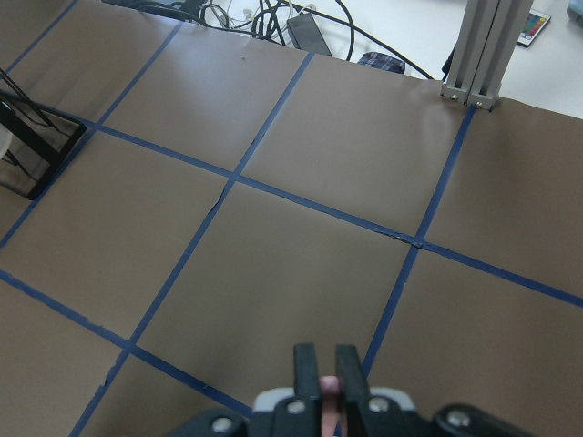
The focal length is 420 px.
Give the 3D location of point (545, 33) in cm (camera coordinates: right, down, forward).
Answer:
(40.9, -30.2, 68.5)

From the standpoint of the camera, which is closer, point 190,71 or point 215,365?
point 215,365

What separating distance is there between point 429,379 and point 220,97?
457 millimetres

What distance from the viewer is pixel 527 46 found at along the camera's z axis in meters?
0.677

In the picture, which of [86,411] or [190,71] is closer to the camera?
[86,411]

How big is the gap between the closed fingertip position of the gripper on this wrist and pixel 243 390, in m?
0.299

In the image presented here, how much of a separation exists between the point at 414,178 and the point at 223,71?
33.2 cm

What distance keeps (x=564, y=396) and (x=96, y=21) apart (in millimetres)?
862

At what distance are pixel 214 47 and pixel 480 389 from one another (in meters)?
0.590

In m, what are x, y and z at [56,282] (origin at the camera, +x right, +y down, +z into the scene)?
(-0.287, 0.078, 0.513)

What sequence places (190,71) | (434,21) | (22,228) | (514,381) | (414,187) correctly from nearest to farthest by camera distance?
(514,381), (414,187), (22,228), (190,71), (434,21)

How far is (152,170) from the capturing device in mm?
571

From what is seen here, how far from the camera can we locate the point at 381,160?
0.531 meters

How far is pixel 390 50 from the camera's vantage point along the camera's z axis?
694 mm

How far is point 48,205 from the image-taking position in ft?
1.863

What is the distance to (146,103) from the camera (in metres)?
0.631

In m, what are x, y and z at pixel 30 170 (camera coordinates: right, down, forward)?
(-0.365, -0.067, 0.586)

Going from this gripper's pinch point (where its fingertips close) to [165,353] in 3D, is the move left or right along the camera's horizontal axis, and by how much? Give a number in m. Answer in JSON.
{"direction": "left", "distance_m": 0.150}

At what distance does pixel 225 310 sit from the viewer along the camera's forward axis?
1.540 feet

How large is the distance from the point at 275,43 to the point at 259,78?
0.075m

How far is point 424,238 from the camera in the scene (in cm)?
47.7

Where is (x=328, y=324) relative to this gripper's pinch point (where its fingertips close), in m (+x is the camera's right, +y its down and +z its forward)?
(0.025, 0.054, 0.287)

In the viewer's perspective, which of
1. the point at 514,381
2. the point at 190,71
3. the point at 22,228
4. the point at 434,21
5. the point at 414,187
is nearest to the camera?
the point at 514,381

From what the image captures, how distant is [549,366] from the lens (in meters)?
0.401

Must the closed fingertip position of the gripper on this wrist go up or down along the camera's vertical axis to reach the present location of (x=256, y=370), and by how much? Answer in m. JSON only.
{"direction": "down", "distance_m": 0.098}

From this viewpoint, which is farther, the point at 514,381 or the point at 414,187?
the point at 414,187

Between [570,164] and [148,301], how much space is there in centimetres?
51.6
